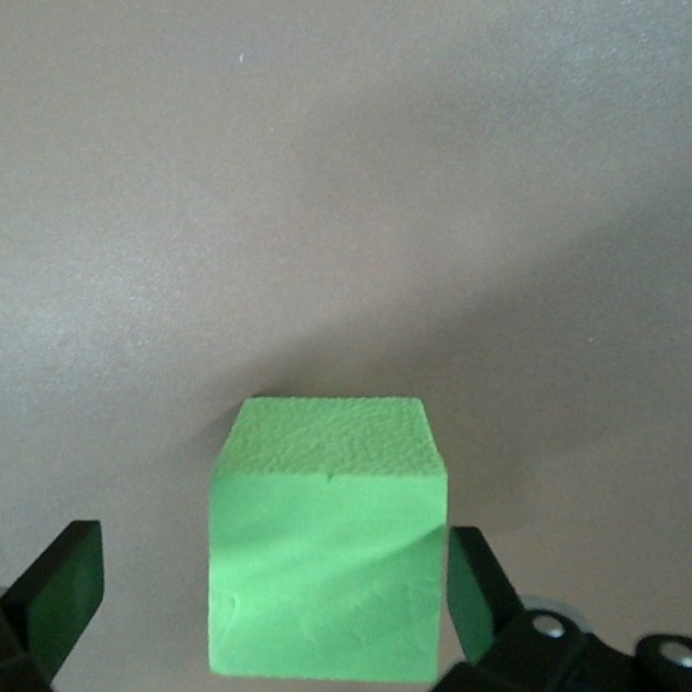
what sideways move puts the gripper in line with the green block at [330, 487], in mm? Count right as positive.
15

